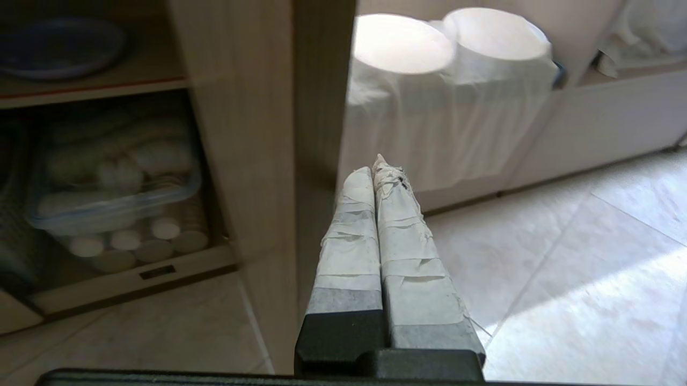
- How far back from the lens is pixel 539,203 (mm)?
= 1192
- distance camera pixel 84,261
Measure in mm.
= 753
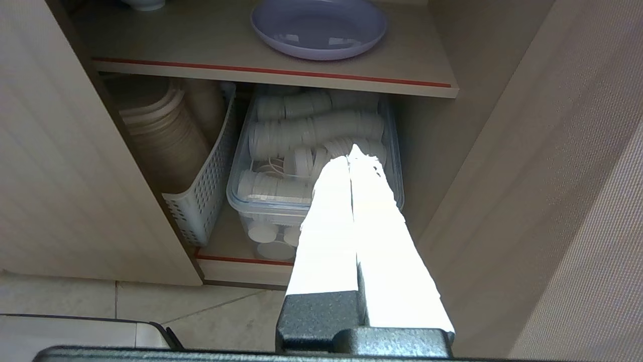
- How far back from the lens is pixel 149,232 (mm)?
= 521
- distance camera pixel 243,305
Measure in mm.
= 725
